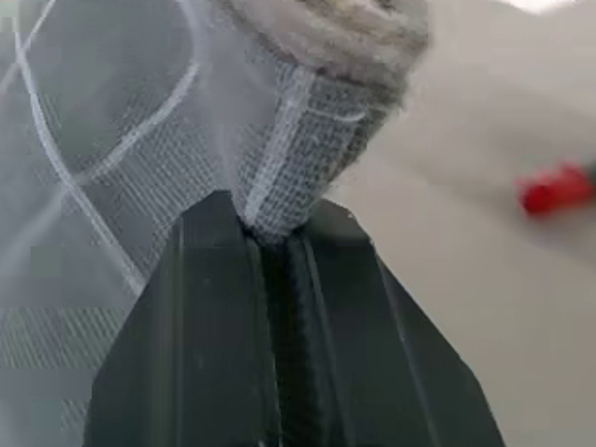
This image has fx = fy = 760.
<question>Tell me the distance from the camera to the surface at (266, 342). Report lengths in centimeters. Answer in a sentence.</question>
<answer>It's roughly 6.8 cm from the lens.</answer>
<question>distance from camera to the surface at (321, 245)? Report lengths in centimeters. Tell me briefly.</question>
<answer>Roughly 8.0 cm from the viewpoint.</answer>
<question>closer to camera: the surface at (94, 125) or the surface at (560, 262)? Answer in a sentence.</question>
<answer>I'd say the surface at (94, 125).</answer>
<question>In this picture, how far from the camera is the surface at (358, 386)? Report lengths in centimeters. Tell me briefly.</question>
<answer>About 6.6 cm.</answer>
<question>What distance separates the surface at (266, 342) from the surface at (560, 262)? Report lengths in centimeters. Tell me briefly.</question>
<answer>approx 28.2 cm</answer>
<question>I need to know: is the surface at (591, 155) nearer the camera than the surface at (109, 73) is?</question>
<answer>No</answer>
<question>Estimate the distance that separates the surface at (94, 125) and the surface at (358, 386). Report lengths in centimeters. Tell me briefly.</question>
<answer>Roughly 9.7 cm in a straight line.</answer>
